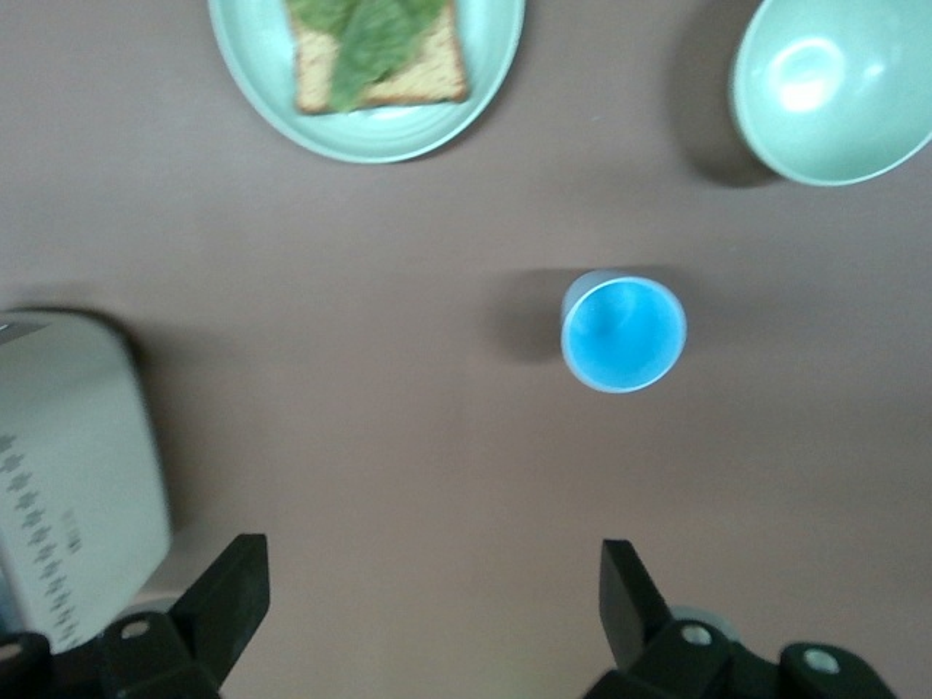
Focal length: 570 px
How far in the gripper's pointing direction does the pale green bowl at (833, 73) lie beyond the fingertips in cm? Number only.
22.9
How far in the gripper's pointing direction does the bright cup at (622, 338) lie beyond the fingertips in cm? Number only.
27.7
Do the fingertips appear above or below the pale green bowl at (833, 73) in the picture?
below
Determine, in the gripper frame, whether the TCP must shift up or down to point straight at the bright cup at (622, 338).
up
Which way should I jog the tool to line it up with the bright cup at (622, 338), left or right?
right
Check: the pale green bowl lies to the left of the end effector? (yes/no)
no
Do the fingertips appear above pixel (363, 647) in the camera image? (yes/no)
yes
